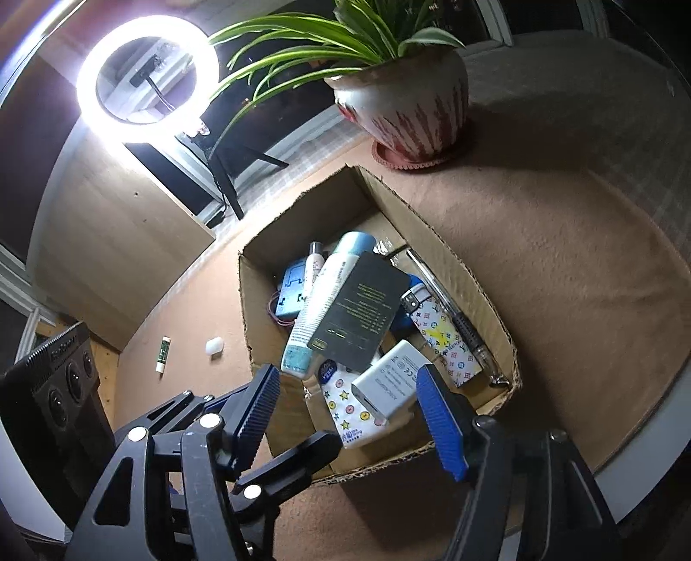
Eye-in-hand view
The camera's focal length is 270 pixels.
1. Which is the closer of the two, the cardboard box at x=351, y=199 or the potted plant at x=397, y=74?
the potted plant
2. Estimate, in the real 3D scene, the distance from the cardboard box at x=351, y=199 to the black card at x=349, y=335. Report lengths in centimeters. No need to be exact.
approximately 17 centimeters
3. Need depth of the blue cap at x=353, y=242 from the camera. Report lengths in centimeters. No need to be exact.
approximately 24 centimeters
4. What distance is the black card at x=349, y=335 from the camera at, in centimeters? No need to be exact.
approximately 20 centimeters
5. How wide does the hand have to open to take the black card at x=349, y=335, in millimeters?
approximately 49 millimeters
